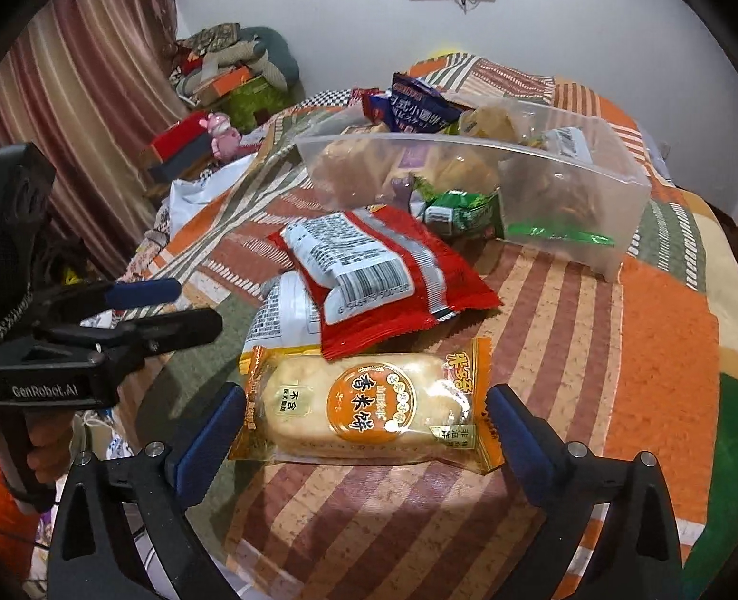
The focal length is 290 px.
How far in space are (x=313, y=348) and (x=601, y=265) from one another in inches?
7.36

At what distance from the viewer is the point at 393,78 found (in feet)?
0.693

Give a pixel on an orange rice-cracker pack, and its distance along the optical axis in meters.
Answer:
[369, 406], 0.096 meters

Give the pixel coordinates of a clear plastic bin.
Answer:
(587, 216)

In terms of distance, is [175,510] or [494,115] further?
[494,115]

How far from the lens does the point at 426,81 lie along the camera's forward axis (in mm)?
492

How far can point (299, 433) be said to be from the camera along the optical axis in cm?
9.3

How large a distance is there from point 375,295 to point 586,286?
0.450 ft

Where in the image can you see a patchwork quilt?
(658,325)

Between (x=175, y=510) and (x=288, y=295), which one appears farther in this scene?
(x=288, y=295)

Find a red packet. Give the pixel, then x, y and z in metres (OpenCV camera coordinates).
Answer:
(373, 277), at (0.002, -0.009, 0.120)

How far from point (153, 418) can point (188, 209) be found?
659mm

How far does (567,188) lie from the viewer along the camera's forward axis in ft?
0.426

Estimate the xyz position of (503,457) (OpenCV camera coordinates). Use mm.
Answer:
(48, 55, 86)

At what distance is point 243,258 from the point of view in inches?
8.84

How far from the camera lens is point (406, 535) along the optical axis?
3.15 inches

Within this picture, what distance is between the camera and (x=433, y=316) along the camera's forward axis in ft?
0.423

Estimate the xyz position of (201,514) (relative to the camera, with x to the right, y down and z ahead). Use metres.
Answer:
(-0.078, 0.099, 0.093)

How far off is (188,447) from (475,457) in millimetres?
95

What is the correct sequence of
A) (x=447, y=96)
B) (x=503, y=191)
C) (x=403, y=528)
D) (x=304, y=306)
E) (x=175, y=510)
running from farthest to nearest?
1. (x=447, y=96)
2. (x=503, y=191)
3. (x=304, y=306)
4. (x=403, y=528)
5. (x=175, y=510)

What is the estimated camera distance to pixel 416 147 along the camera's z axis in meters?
0.164
